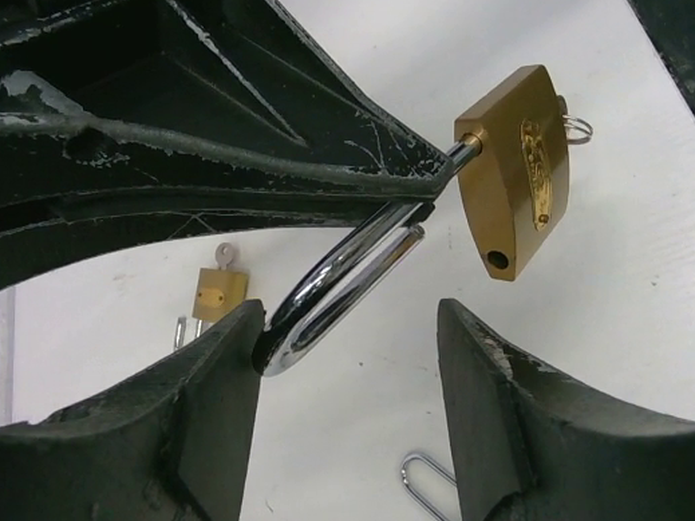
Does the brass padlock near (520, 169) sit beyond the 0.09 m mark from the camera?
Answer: Yes.
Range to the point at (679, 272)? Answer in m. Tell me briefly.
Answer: 0.222 m from the camera.
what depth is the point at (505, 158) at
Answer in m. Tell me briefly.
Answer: The camera is 0.145 m from the point at (505, 158).
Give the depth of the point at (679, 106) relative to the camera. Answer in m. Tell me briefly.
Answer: 0.231 m, roughly.
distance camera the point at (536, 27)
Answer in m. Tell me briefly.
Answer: The point at (536, 27) sits about 0.280 m away.
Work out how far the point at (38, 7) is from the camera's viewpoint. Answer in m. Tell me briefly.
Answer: I'd say 0.101 m.
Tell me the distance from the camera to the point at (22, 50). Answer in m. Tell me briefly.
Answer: Close to 0.098 m.
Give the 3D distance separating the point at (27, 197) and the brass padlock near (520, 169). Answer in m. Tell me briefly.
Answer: Roughly 0.123 m in a straight line.
